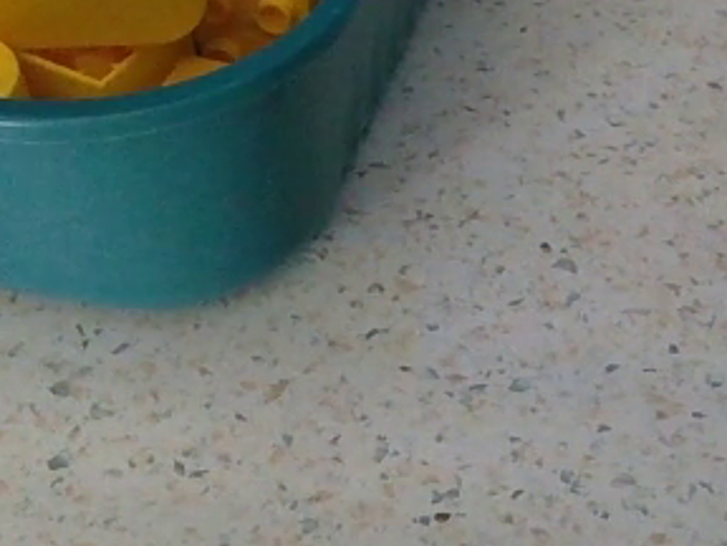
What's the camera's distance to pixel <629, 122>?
255 millimetres, roughly.
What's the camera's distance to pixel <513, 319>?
214 millimetres, roughly.
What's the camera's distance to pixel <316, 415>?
201 millimetres, roughly.
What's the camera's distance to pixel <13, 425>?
204 millimetres, roughly.
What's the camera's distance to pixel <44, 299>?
226 millimetres, roughly.
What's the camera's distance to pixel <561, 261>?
224 millimetres, roughly.
